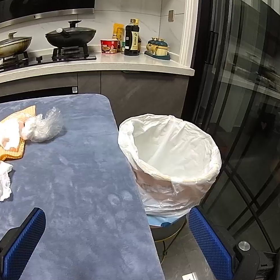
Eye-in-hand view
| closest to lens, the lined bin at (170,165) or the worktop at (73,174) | The worktop |
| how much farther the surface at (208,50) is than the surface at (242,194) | 22.3 cm |
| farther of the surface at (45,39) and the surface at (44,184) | The surface at (45,39) |
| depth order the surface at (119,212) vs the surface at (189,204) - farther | The surface at (189,204) |
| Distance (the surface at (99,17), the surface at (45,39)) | 44.9 cm |
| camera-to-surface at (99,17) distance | 111.1 cm |
